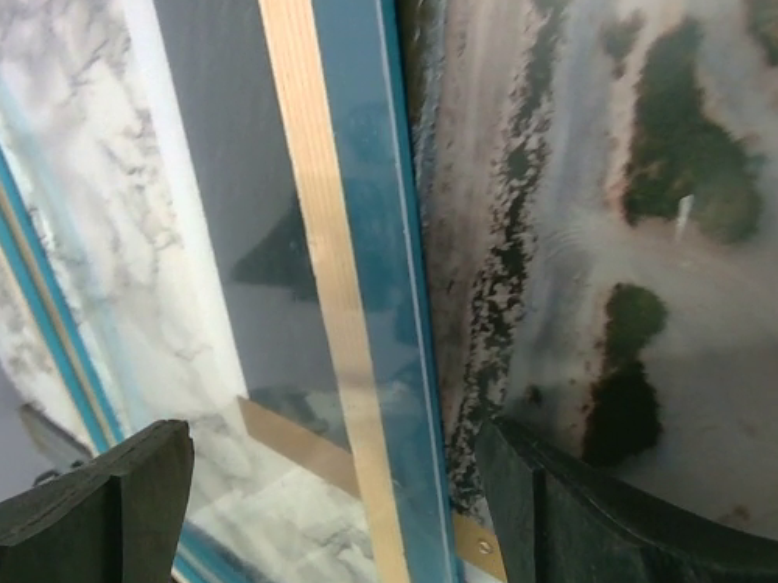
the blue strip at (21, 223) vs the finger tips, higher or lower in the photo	Higher.
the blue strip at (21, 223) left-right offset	Left 20 centimeters.
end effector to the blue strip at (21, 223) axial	22 centimeters.
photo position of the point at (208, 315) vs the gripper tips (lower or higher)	Higher.
